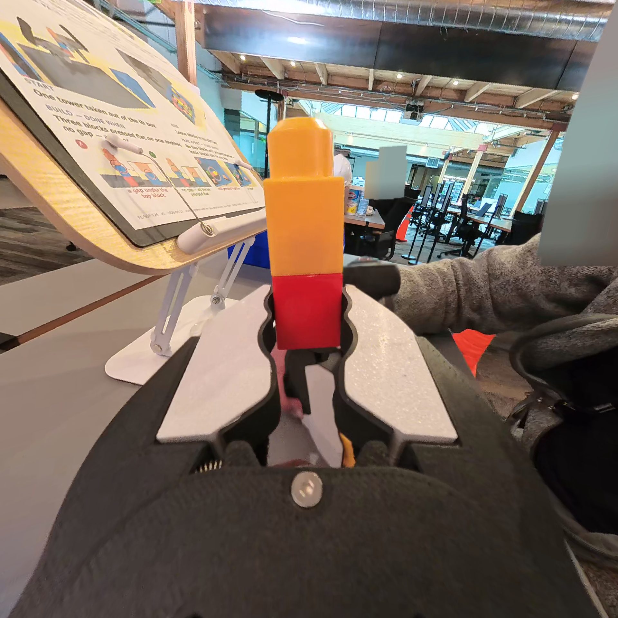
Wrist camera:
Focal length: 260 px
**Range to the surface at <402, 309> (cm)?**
39.1

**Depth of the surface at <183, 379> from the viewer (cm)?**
7.5

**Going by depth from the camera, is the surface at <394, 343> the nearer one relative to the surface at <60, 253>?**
Yes

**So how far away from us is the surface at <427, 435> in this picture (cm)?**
6.2

